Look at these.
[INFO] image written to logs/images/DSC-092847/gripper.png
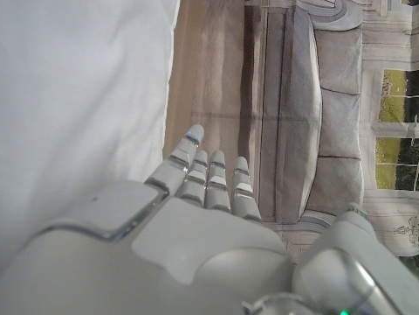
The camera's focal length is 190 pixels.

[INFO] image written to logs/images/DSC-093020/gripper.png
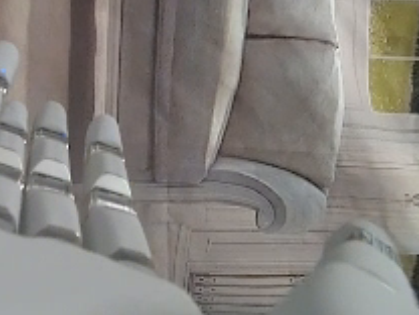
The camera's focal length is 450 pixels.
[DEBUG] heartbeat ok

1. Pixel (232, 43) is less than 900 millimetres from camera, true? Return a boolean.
True
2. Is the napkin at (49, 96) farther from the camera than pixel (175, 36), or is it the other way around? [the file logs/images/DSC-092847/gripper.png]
Pixel (175, 36)
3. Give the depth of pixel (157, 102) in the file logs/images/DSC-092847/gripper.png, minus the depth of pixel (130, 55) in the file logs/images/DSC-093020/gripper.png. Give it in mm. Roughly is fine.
-284 millimetres
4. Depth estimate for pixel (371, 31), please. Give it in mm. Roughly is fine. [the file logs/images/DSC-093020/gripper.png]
Approximately 733 millimetres
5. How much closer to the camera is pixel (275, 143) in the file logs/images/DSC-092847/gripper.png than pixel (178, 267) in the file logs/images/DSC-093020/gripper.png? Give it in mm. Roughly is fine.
88 millimetres
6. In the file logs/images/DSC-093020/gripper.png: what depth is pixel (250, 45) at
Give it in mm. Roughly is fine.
Approximately 637 millimetres
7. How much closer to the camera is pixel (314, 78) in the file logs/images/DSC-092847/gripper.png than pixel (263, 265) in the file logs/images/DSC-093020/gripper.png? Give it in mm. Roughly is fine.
161 millimetres
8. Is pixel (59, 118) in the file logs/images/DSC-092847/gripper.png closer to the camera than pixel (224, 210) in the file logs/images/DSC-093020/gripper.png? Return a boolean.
True
